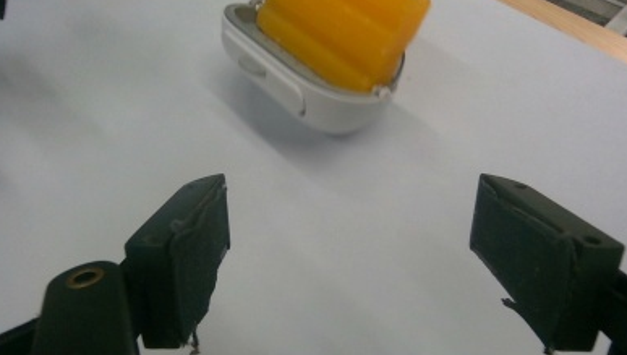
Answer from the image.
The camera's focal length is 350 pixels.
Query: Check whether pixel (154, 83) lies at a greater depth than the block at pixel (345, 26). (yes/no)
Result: yes
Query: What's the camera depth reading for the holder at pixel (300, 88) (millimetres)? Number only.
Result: 210
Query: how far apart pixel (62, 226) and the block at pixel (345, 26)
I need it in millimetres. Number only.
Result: 225
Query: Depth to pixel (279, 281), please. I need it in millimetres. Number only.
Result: 207
